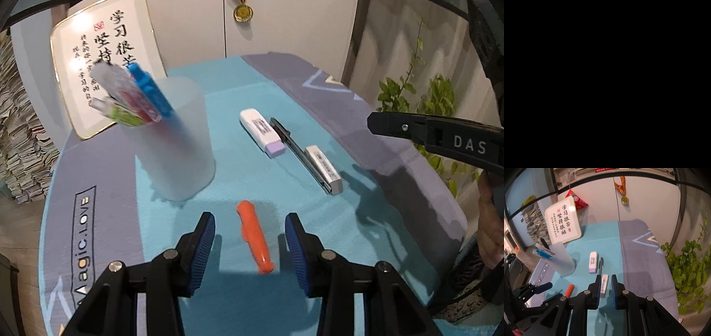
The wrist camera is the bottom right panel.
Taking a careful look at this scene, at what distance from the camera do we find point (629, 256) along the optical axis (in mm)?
254

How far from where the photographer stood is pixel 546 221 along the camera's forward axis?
0.318 metres

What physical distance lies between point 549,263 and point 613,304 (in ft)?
0.659

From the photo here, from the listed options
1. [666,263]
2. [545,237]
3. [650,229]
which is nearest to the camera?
[666,263]

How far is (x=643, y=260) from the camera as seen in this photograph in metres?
0.230

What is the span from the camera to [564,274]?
0.231 m

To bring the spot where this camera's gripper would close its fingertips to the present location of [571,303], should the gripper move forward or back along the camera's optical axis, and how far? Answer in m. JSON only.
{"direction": "back", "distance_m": 0.067}

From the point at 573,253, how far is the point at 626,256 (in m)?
0.209

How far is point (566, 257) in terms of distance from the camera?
21.5 cm

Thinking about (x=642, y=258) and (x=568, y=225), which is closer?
(x=642, y=258)

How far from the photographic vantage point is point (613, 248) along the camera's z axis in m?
0.290

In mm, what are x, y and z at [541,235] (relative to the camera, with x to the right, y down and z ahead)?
(-1047, -329, 939)

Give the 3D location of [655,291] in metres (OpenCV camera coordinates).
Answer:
(0.122, 0.089, 0.158)

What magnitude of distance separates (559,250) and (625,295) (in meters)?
0.187

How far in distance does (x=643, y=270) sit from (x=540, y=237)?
4.951ft

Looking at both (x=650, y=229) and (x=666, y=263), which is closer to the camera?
(x=666, y=263)

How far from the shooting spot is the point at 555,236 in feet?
1.171

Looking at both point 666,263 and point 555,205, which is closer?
point 666,263

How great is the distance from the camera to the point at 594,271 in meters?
0.226

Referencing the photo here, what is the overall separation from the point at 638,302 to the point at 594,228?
0.428 metres

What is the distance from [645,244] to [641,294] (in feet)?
0.615

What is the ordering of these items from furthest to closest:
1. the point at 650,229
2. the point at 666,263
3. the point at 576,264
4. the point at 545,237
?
the point at 545,237, the point at 650,229, the point at 576,264, the point at 666,263

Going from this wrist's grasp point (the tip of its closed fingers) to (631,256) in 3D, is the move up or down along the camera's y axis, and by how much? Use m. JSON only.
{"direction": "up", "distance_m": 0.034}

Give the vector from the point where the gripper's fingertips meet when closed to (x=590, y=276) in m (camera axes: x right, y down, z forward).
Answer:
(-0.048, 0.022, 0.097)

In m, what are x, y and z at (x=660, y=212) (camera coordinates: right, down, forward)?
(0.423, -0.348, 0.449)

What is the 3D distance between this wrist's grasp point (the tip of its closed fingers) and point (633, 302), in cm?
7.1

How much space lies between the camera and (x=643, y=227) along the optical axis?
1.198 ft
